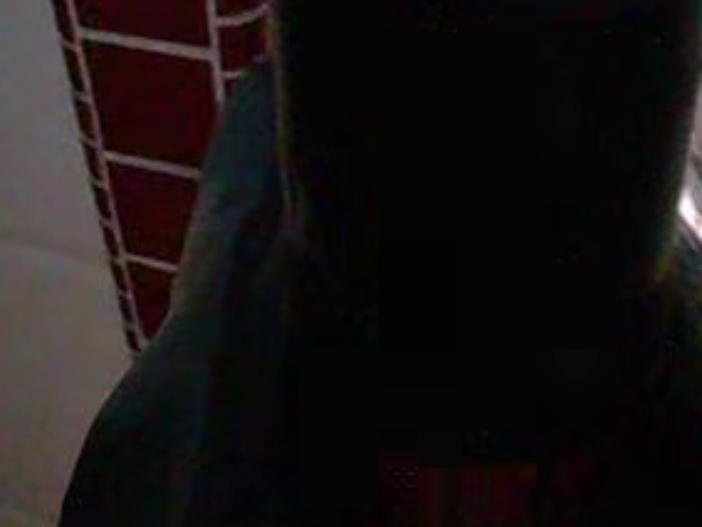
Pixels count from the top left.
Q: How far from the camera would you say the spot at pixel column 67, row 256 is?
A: Approximately 0.391 meters.
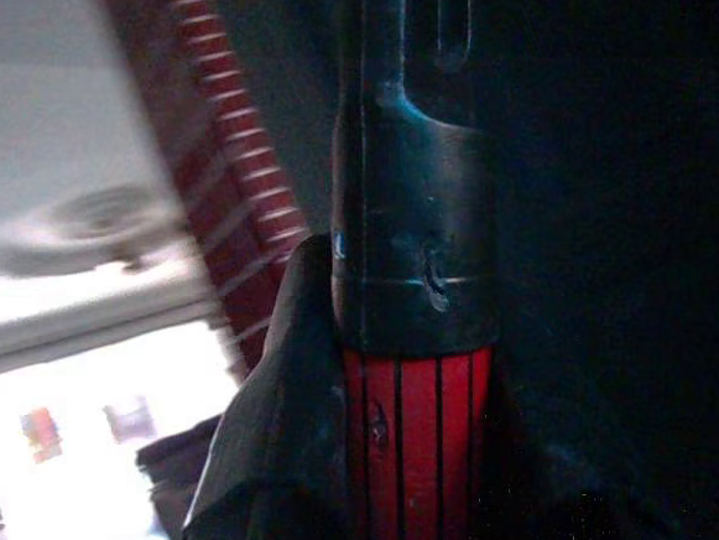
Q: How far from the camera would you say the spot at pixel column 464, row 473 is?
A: Approximately 0.062 meters.
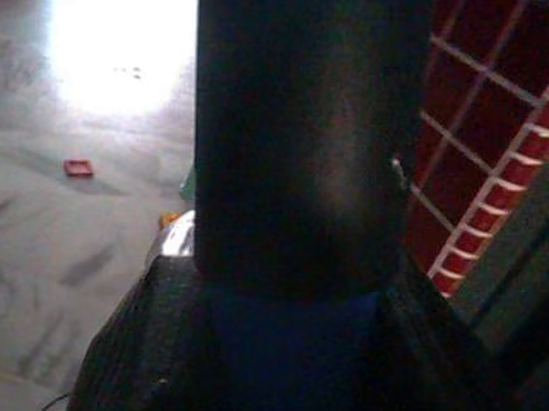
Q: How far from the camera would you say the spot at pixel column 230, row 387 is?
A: Approximately 0.065 meters.
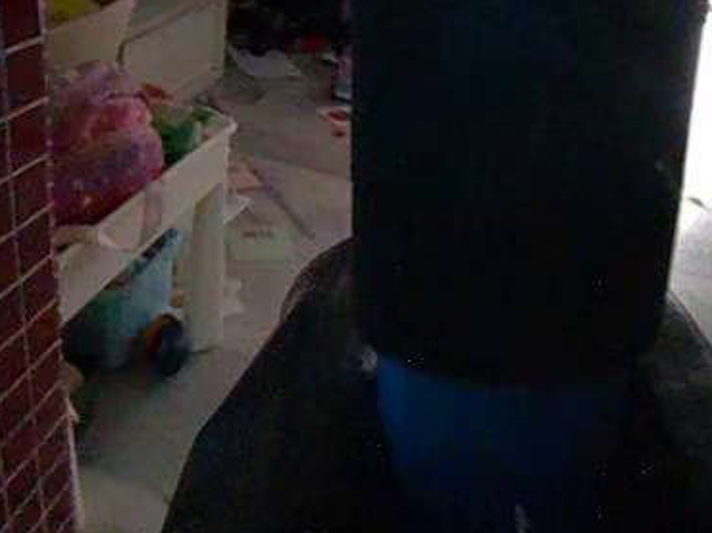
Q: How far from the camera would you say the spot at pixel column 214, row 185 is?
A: Approximately 1.140 meters.
